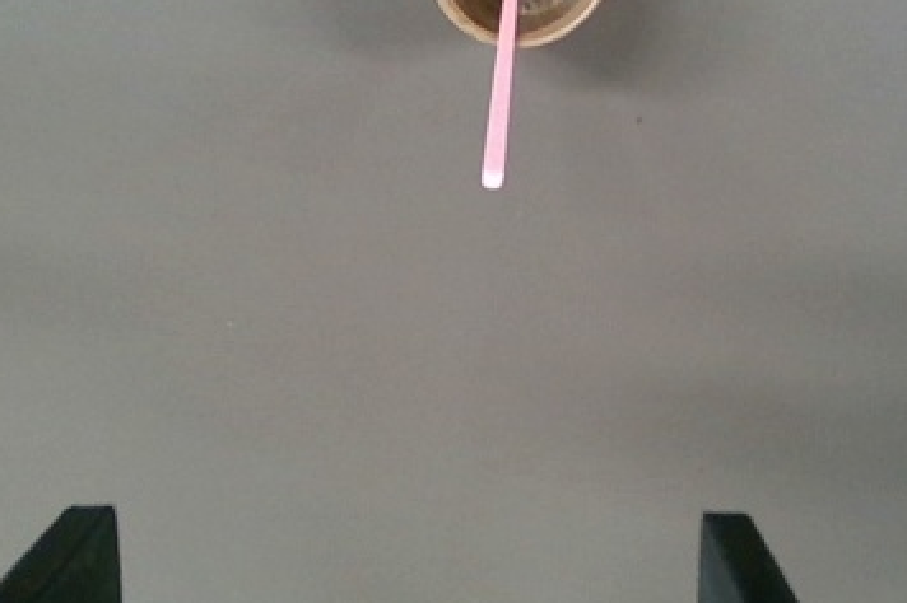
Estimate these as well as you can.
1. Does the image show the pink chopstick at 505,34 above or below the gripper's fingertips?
above
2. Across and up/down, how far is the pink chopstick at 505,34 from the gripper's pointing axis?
right: 2.1 centimetres and up: 8.9 centimetres
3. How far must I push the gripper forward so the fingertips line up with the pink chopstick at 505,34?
24.7 centimetres
